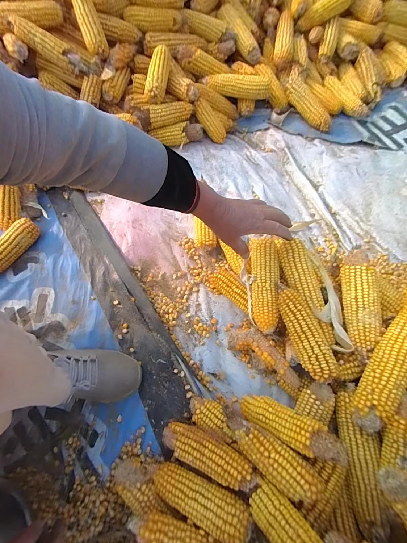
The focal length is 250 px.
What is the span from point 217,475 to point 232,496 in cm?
3.5

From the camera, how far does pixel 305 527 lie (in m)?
0.287

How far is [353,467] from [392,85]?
111.4cm

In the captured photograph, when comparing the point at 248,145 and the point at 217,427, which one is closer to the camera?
the point at 217,427

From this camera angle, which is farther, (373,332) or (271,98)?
(271,98)

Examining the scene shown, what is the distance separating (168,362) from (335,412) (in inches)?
11.69

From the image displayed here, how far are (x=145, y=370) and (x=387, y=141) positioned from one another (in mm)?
923

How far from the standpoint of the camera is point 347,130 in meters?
0.813

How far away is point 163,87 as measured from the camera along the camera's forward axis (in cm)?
68.5

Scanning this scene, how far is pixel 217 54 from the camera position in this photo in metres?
0.821

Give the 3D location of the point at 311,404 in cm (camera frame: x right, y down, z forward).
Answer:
(16.5, 21.1, 38.9)

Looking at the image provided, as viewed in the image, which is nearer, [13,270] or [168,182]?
[168,182]

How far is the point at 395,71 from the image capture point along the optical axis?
2.957 ft

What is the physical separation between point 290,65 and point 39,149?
89.4cm

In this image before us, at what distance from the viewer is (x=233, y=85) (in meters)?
0.766

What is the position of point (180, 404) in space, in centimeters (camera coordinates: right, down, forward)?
(-4.6, 25.2, 44.6)

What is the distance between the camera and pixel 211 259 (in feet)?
1.985

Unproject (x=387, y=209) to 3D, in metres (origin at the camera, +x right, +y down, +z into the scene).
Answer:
(0.460, -0.149, 0.686)

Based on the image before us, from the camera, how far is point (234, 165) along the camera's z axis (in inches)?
28.94

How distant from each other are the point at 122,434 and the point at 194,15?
1128 millimetres

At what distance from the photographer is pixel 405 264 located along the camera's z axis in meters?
0.612

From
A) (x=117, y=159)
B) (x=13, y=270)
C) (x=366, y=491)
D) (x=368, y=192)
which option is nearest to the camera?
(x=117, y=159)

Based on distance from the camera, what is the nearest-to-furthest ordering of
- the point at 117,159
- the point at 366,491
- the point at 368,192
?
the point at 117,159
the point at 366,491
the point at 368,192
